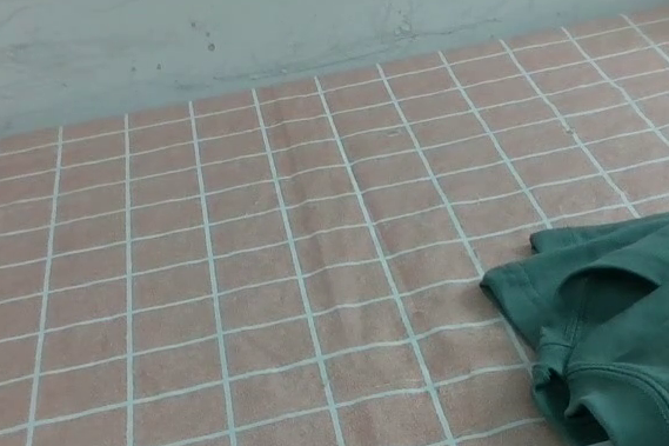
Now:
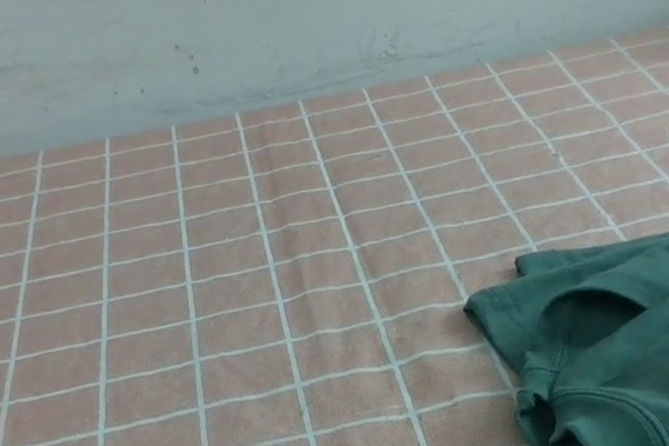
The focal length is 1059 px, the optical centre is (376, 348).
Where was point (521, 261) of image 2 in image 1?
[536, 238]
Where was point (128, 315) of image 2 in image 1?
[152, 290]
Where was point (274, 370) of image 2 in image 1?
[295, 343]
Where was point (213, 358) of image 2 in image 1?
[236, 332]
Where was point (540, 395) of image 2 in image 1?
[555, 370]
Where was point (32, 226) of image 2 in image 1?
[55, 201]
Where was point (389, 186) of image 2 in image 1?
[405, 162]
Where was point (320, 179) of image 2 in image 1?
[337, 155]
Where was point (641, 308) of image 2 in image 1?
[654, 286]
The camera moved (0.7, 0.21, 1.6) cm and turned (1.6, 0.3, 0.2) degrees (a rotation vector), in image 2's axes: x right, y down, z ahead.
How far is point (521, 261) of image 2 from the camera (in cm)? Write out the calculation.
In image 1: (536, 238)
Lens distortion: small
With the camera's turn undone = (536, 238) rotated by (-1.6, -0.3, -0.2) degrees = (530, 267)
Shift in x = 530 - 521 = 9 px, too small to triangulate
Depth ≈ 56.0 cm
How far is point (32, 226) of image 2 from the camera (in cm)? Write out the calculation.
In image 1: (55, 201)
Lens distortion: small
With the camera's turn undone = (55, 201) rotated by (-1.6, -0.3, -0.2) degrees = (50, 232)
Shift in x = 50 - 32 = 18 px
Pixels from centre = 50 - 376 = -326 px
Depth = (focal length × move right - pixels from centre × move ahead) / shift = (1059 × 0.7 - (-326) × 1.6) / 18 = (741.3 - (-521.6)) / 18 = 1262.9 / 18 = 70.2 cm
